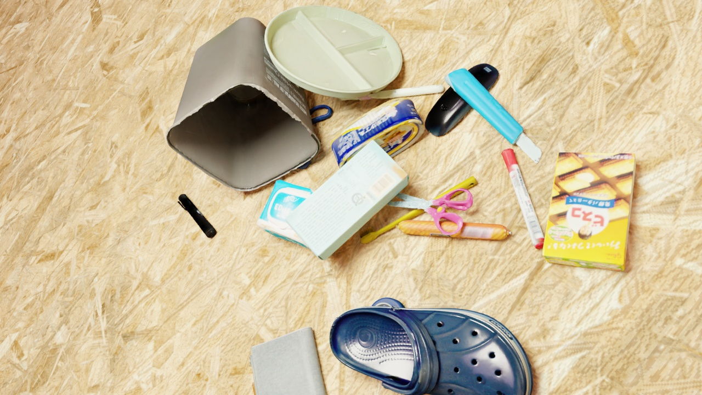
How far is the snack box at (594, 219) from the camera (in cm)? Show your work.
Opposite edges: (588, 153), (588, 267)
Real size across the view: about 13.8 cm
Size in the image = 267 - 153 = 114 px
Focal length: about 500 px
Depth = focal length * real size / size in the image = 500 * 13.8 / 114 = 60.5 cm
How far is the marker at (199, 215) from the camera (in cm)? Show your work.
Opposite edges: (179, 195), (214, 236)
Real size across the view: about 10.1 cm
Size in the image = sqrt((214 - 179)^2 + (236 - 195)^2) = 54 px
Depth = focal length * real size / size in the image = 500 * 10.1 / 54 = 93.5 cm
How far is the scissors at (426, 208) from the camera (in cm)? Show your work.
Opposite edges: (397, 194), (461, 228)
Real size across the view: about 10.2 cm
Size in the image = sqrt((461 - 397)^2 + (228 - 194)^2) = 72 px
Depth = focal length * real size / size in the image = 500 * 10.2 / 72 = 70.8 cm
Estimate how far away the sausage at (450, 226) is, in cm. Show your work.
Opposite edges: (398, 226), (511, 233)
Real size across the view: about 15.6 cm
Size in the image = sqrt((511 - 398)^2 + (233 - 226)^2) = 113 px
Depth = focal length * real size / size in the image = 500 * 15.6 / 113 = 69.0 cm
